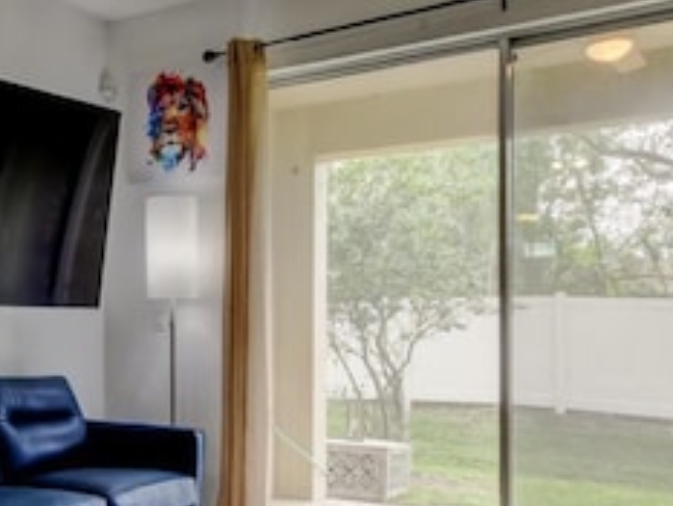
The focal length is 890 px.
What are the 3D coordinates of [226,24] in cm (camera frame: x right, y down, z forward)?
(-58, -115, 460)

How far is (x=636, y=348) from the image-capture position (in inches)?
151

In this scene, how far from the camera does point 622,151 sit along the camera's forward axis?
393cm

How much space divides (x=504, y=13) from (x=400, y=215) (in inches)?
37.7

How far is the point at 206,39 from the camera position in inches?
183

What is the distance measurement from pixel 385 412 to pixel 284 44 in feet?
5.96

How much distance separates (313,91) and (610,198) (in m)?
1.48

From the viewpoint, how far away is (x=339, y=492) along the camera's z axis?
14.6 ft

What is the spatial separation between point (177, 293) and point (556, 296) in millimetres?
1654

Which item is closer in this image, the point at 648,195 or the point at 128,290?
the point at 648,195

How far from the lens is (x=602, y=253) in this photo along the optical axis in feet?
12.9

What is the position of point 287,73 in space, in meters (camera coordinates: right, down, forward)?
(-0.26, -0.86, 4.46)

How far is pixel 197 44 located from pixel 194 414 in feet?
6.28

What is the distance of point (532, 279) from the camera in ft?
13.1

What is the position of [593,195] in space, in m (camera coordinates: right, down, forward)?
(0.99, -0.22, 3.95)

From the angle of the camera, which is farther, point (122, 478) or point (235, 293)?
point (235, 293)

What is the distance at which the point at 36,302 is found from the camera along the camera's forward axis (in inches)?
149

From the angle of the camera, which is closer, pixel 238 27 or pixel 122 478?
pixel 122 478

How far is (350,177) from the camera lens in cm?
451

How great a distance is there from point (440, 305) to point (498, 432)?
2.00ft

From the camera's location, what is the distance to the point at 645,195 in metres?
3.88
